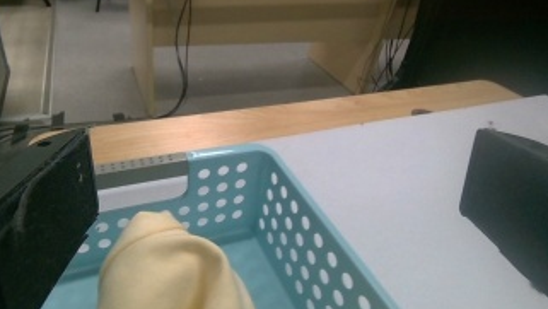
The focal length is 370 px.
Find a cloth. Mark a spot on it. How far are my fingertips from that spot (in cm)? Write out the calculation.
Where the fingertips would meet: pixel (272, 141), depth ≈ 11.2 cm
Cloth: pixel (171, 284), depth ≈ 16.1 cm
Ahead = object depth - fingertip depth = 16.1 - 11.2 = 4.9 cm
Right of the fingertips ≈ -3.9 cm
Down from the fingertips ≈ 6.3 cm
Total distance = √(ahead² + right² + down²) = √(4.9² + (-3.9)² + 6.3²) = 8.9 cm
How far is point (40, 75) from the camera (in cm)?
194.5
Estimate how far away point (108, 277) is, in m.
0.165
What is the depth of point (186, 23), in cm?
151.1
